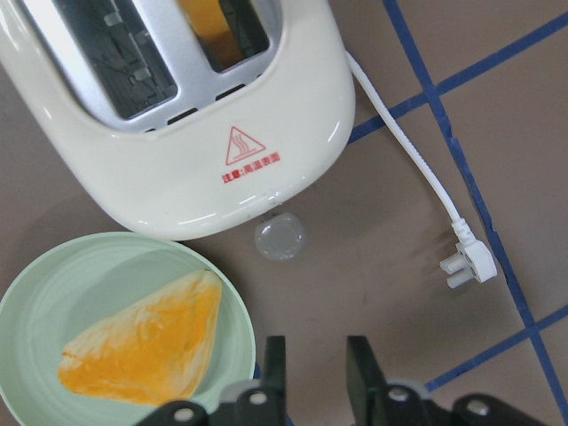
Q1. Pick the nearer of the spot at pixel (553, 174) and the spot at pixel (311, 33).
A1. The spot at pixel (311, 33)

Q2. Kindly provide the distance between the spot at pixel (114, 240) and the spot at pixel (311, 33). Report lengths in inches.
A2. 8.8 inches

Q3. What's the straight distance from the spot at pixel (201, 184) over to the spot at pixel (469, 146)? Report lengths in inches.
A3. 10.1 inches

